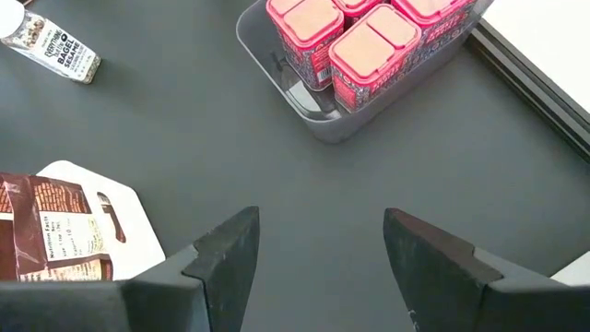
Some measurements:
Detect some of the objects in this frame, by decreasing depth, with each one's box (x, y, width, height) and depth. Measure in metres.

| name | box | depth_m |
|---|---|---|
| bagel seasoning bottle | [0, 0, 101, 84] | 0.322 |
| gray plastic bin | [236, 0, 257, 143] | 0.318 |
| white cutting board | [38, 160, 128, 120] | 0.285 |
| red spice container | [266, 0, 78, 90] | 0.247 |
| red spice container | [392, 0, 84, 65] | 0.231 |
| red spice container | [329, 5, 92, 107] | 0.229 |
| brown snack bag | [0, 173, 112, 108] | 0.226 |

